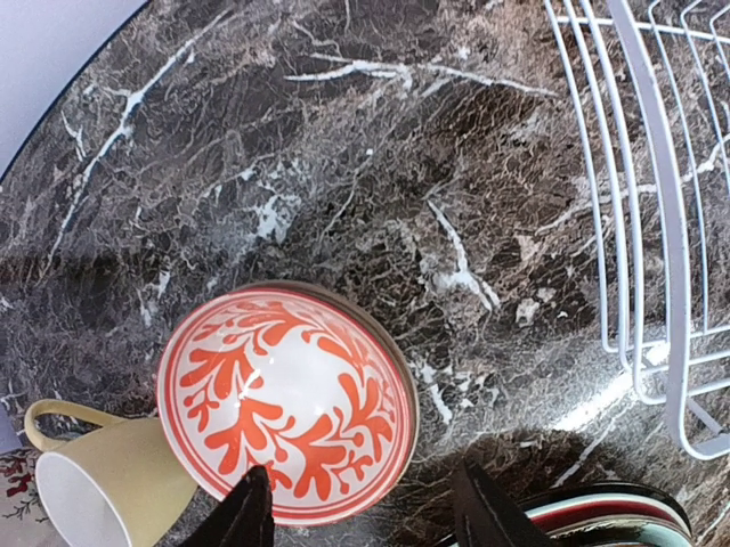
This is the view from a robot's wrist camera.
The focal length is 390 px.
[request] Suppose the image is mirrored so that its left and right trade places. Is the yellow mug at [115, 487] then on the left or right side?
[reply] right
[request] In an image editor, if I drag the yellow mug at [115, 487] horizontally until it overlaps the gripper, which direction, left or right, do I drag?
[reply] right
